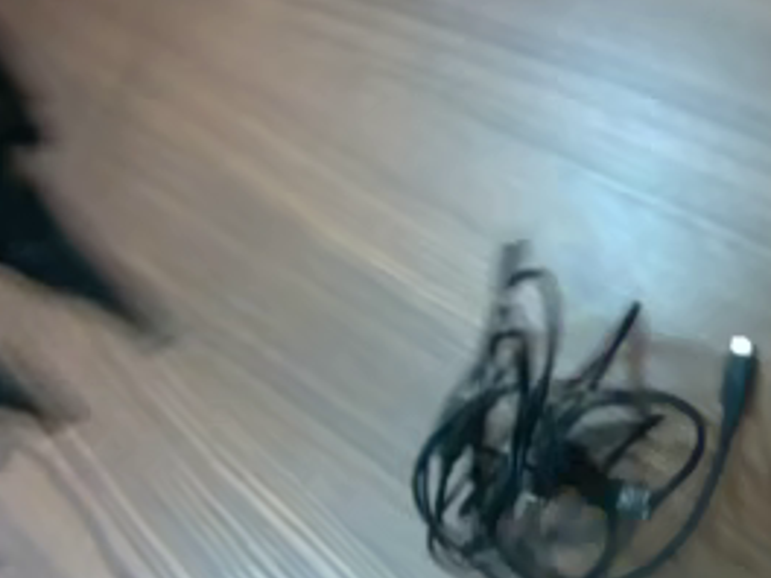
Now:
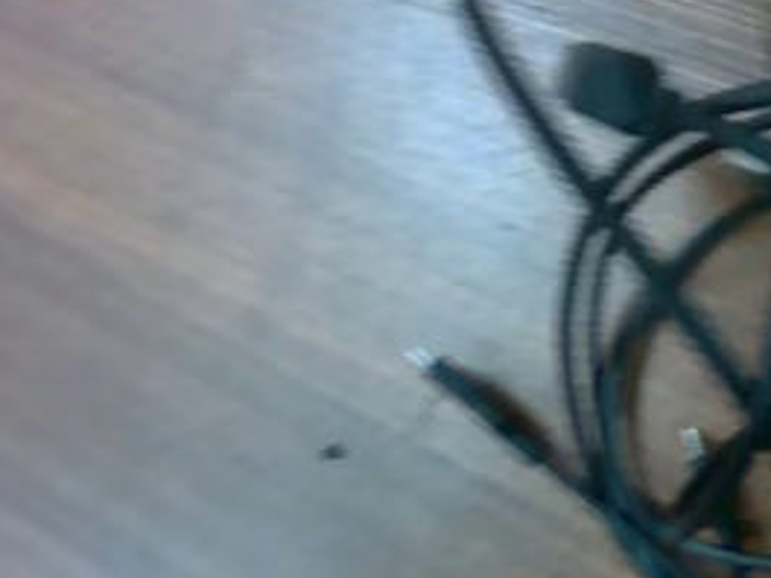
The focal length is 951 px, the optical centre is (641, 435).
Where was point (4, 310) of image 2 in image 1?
[383, 345]
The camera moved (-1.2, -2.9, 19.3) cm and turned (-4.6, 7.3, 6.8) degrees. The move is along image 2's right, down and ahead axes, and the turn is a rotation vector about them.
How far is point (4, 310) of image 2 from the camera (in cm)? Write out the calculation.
In image 1: (383, 345)
Lens distortion: too large to triangulate
Estimated depth ≈ 29.1 cm
